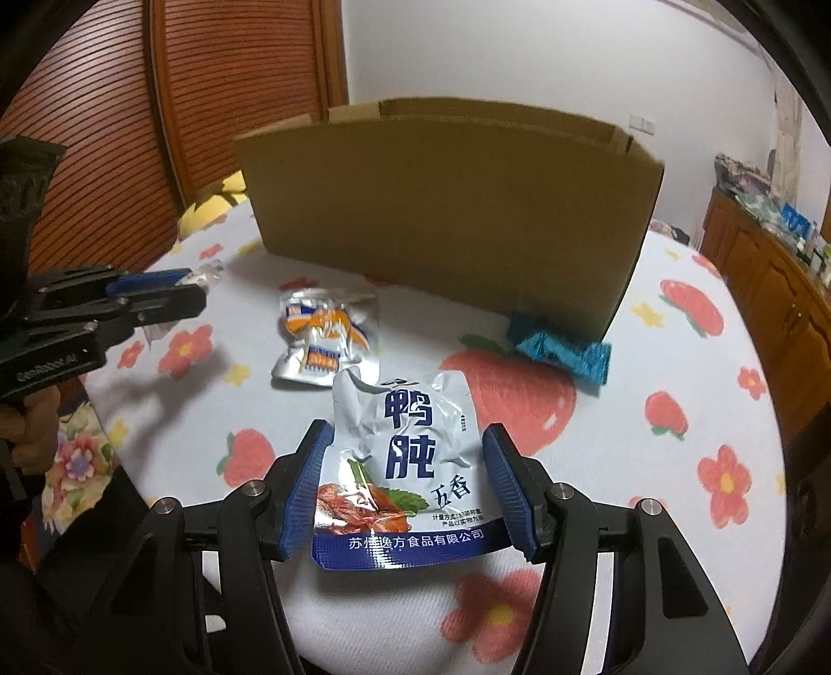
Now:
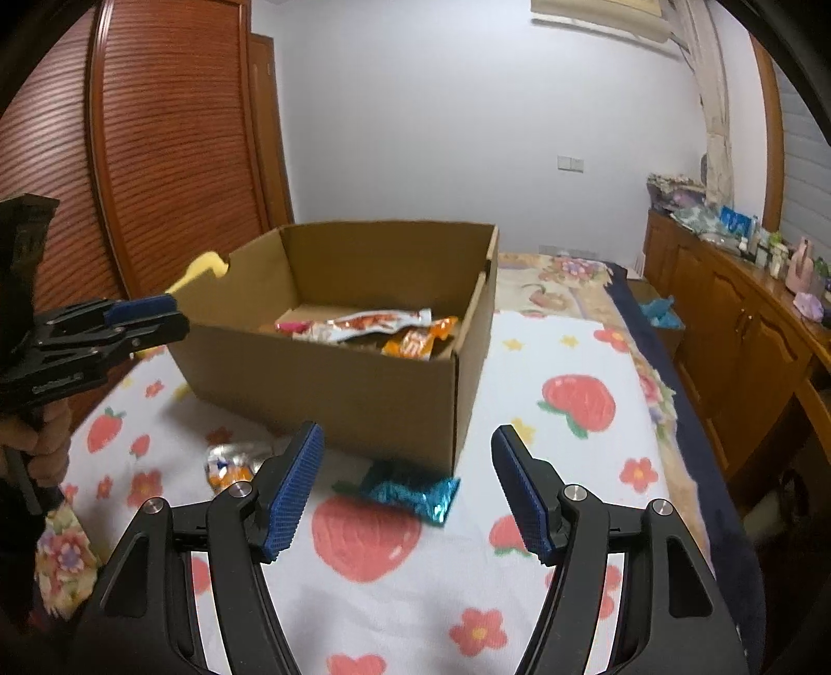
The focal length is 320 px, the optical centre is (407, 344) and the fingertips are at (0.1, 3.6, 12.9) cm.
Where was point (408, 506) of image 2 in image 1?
[563, 364]
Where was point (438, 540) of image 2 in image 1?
[594, 412]
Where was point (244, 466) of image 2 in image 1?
[339, 310]
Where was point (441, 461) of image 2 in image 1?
[595, 319]
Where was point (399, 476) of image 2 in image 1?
[554, 328]
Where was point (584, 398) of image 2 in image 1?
[696, 304]
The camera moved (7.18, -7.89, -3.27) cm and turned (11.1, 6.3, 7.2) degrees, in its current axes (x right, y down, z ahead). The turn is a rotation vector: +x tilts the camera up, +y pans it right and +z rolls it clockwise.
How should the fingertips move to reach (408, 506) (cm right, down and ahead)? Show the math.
Same point in image 1: (563, 364)
Lens distortion: too large to triangulate
Depth by eye ≈ 20.3 cm
Right of the camera ≈ 0.1 cm
Down from the camera ≈ 11.3 cm
Offset = (right, down, depth) − fingertips = (0.1, 11.3, 20.3) − (0.1, 3.6, 12.9) = (0.0, 7.7, 7.4) cm
Would the fingertips close on that exact spot? no
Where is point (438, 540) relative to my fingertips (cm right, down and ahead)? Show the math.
Same point in image 1: (594, 412)
Lens distortion: too large to triangulate
Depth by eye ≈ 18.6 cm
Right of the camera ≈ 2.1 cm
Down from the camera ≈ 13.3 cm
Offset = (right, down, depth) − fingertips = (2.1, 13.3, 18.6) − (0.1, 3.6, 12.9) = (2.0, 9.7, 5.7) cm
Would the fingertips close on that exact spot? no
